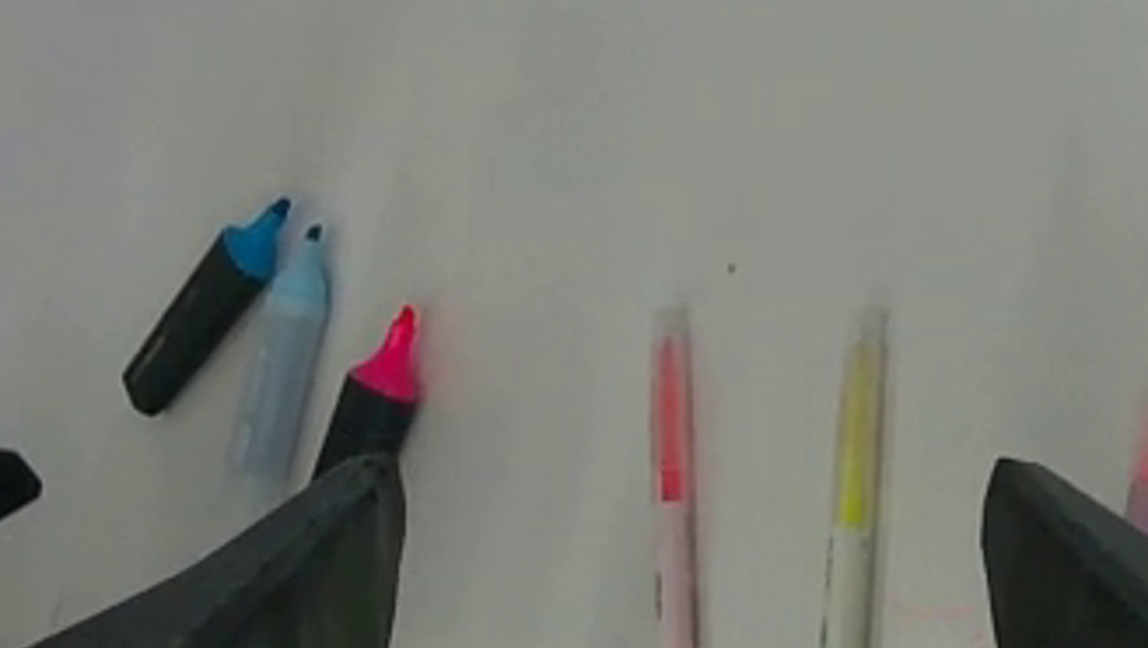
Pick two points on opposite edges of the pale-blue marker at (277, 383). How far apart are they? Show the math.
Real size ≈ 8.6 cm
Opposite edges: (255, 478), (315, 226)
Size in pixels = sqrt((315 - 255)^2 + (478 - 226)^2) = 259 px
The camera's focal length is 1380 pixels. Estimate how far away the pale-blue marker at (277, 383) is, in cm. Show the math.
Distance = focal length * real size / size in pixels = 1380 * 8.6 / 259 = 45.8 cm
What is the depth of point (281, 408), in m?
0.451
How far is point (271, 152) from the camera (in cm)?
49.7
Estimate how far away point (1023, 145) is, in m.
0.330
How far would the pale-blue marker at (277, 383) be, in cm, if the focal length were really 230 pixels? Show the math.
Distance = focal length * real size / size in pixels = 230 * 8.6 / 259 = 7.6 cm
